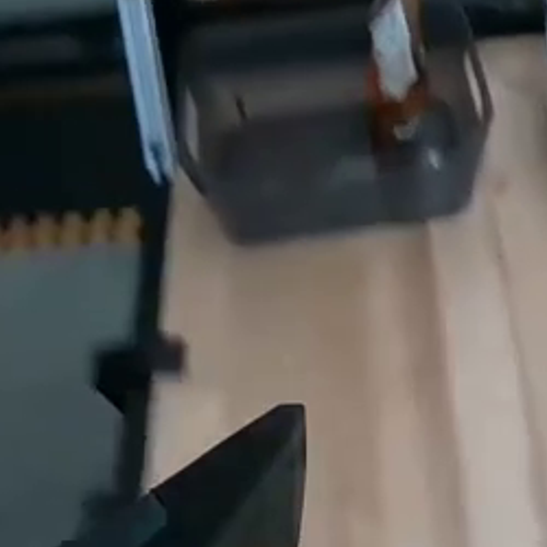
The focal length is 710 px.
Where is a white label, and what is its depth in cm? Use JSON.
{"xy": [399, 75], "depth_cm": 46.2}
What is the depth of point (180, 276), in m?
0.487
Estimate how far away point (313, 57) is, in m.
0.534
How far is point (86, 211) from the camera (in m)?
1.580
